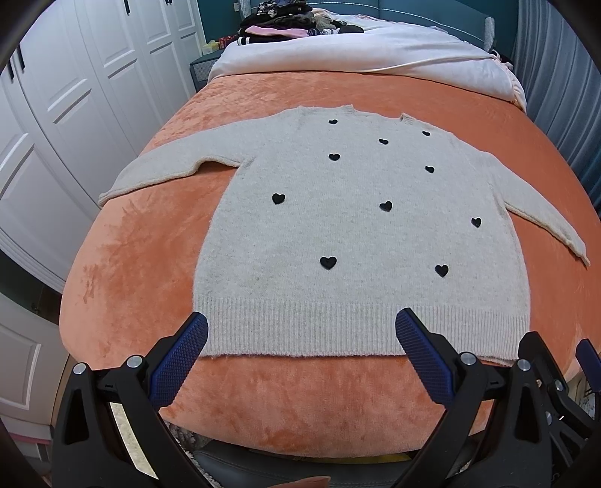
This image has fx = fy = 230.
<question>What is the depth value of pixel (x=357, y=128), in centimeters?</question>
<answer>44.5 cm</answer>
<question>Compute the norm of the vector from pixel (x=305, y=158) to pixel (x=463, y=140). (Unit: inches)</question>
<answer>17.4 in</answer>
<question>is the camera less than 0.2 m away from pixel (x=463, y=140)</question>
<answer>No</answer>
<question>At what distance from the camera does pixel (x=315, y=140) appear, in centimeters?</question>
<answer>42.3 cm</answer>
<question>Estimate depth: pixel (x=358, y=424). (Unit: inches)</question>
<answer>7.4 in</answer>
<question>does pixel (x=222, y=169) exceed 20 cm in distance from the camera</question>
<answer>Yes</answer>
